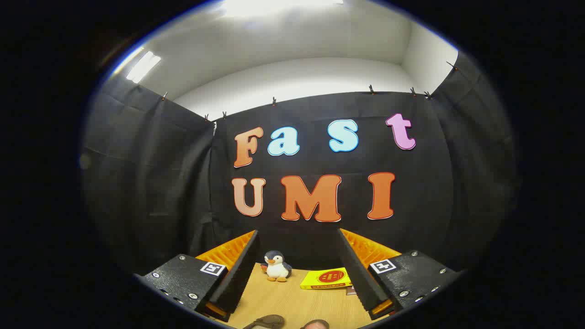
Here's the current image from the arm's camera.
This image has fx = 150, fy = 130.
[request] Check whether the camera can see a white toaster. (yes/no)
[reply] No.
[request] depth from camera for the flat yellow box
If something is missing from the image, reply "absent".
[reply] About 52.6 centimeters.
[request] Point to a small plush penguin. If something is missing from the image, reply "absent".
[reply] <276, 265>
